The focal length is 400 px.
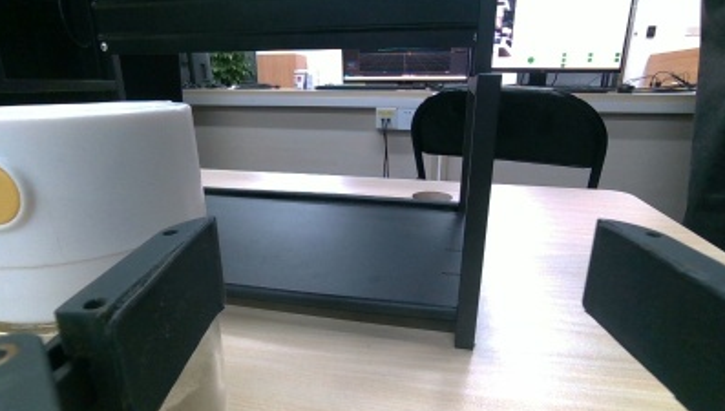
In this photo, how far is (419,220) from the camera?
38.4 centimetres

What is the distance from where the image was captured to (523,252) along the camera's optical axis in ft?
1.136

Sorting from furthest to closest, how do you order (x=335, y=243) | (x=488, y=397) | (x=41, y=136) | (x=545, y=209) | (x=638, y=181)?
(x=638, y=181), (x=545, y=209), (x=335, y=243), (x=488, y=397), (x=41, y=136)

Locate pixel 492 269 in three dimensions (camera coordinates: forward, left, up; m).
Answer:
(0.311, -0.102, -0.050)

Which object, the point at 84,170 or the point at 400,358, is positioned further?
the point at 400,358

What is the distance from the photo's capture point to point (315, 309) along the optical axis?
25.2cm

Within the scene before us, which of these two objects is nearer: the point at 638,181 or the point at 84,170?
the point at 84,170

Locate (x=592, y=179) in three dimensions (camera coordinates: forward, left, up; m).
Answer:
(0.946, -0.554, 0.062)

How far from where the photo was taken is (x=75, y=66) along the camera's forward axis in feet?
4.664

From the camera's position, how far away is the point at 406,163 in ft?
5.475

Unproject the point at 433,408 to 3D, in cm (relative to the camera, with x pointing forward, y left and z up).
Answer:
(17.4, -3.2, -9.0)

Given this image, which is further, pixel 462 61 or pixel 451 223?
pixel 462 61

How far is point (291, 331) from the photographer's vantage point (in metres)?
0.230

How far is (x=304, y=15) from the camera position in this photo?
354 mm

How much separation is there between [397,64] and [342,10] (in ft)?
5.417

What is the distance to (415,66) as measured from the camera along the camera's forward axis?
1896 millimetres

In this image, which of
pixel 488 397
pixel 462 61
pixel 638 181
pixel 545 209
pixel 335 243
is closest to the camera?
pixel 488 397

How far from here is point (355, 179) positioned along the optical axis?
0.587m

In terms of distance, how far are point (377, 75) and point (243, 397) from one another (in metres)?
1.902

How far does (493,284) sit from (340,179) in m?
0.338

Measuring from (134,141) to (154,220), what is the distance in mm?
21

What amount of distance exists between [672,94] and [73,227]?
1.784 metres

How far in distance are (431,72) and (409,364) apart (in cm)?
186.1
